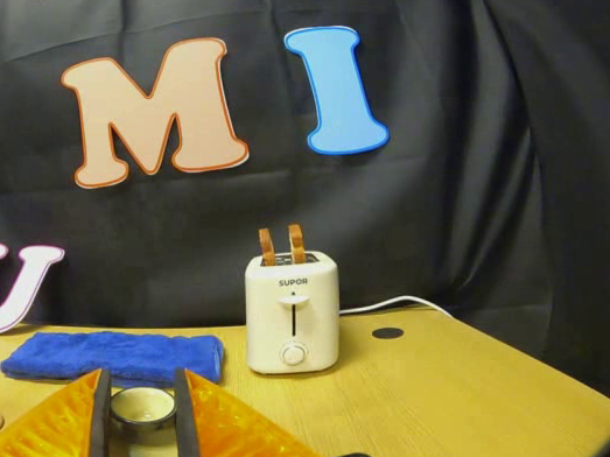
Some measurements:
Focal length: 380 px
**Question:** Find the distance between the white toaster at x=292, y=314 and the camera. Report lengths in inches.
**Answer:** Approx. 18.0in

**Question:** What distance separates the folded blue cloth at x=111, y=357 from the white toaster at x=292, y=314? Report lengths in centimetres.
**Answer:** Approx. 25.6cm

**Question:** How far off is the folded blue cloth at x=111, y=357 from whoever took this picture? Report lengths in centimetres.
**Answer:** Approx. 43.8cm

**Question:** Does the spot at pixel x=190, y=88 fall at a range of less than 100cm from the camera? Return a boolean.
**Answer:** True

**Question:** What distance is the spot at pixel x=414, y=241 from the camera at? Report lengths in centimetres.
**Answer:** Approx. 72.8cm

